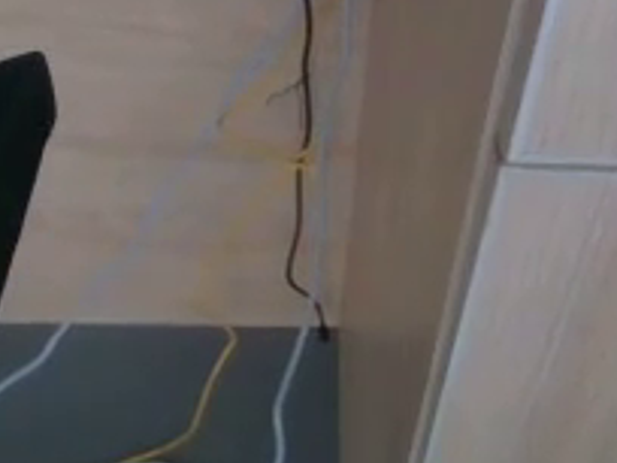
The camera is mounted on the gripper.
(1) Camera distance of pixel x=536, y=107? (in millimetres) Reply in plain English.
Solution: The camera is 314 mm from pixel x=536, y=107.
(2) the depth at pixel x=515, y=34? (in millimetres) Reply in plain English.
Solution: I'd estimate 324 mm.
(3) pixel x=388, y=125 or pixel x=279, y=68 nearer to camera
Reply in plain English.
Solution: That would be pixel x=388, y=125.
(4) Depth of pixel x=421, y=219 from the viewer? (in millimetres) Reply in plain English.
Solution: Around 517 mm.
